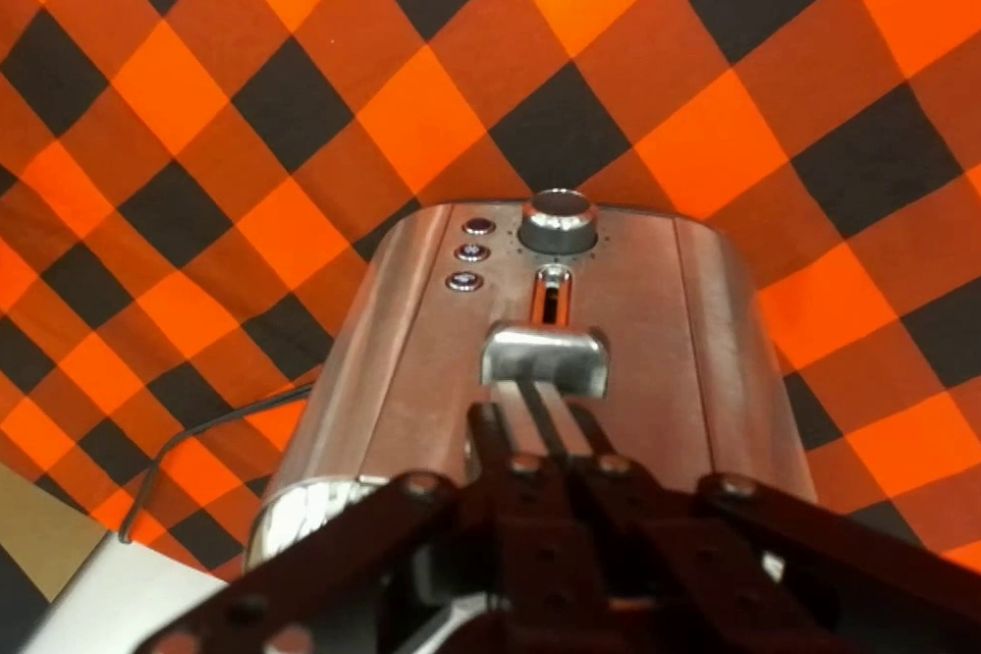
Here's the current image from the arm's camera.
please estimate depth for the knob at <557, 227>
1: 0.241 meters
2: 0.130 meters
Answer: 1: 0.241 meters
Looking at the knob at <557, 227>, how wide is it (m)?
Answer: 0.024 meters.
